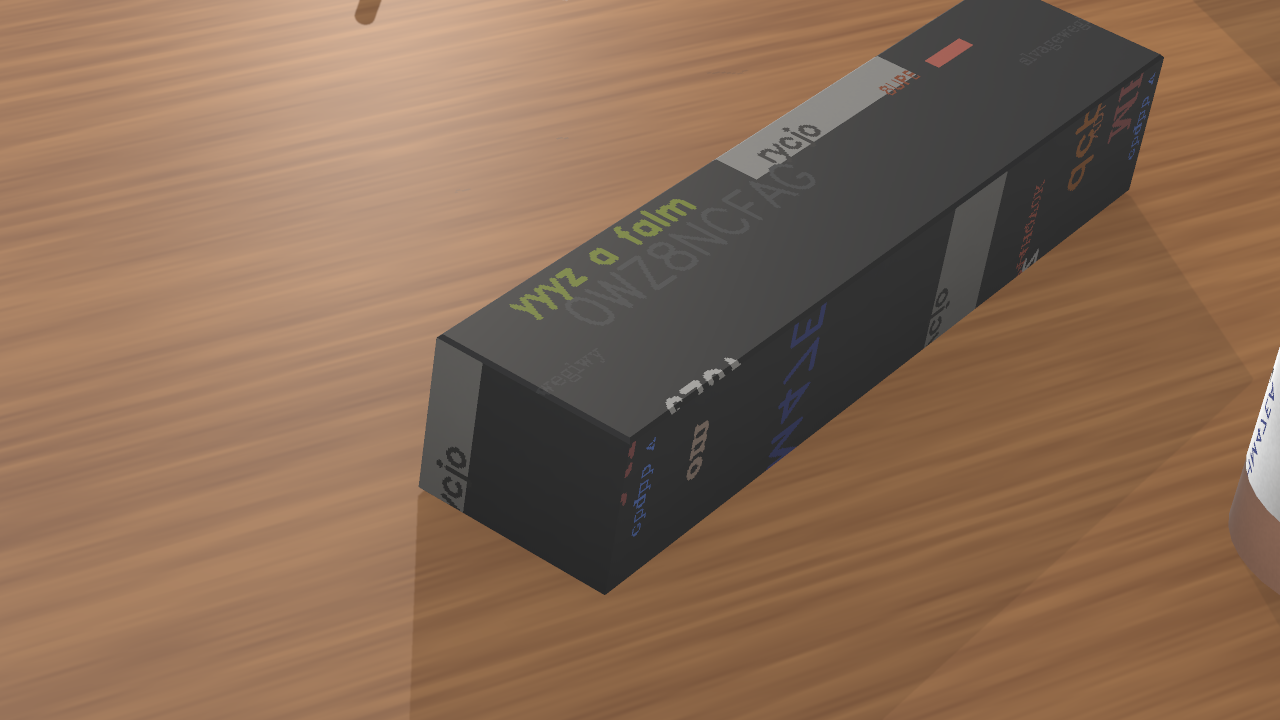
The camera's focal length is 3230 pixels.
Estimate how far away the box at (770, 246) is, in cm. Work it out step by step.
Actual size: about 5.7 cm
Endpoints: (707, 164), (877, 383)
Size in the image = sqrt((877 - 707)^2 + (383 - 164)^2) = 277 px
Depth = focal length * actual size / size in the image = 3230 * 5.7 / 277 = 66.5 cm
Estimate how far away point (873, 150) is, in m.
0.678
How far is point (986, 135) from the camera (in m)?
0.689
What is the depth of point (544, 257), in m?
0.696
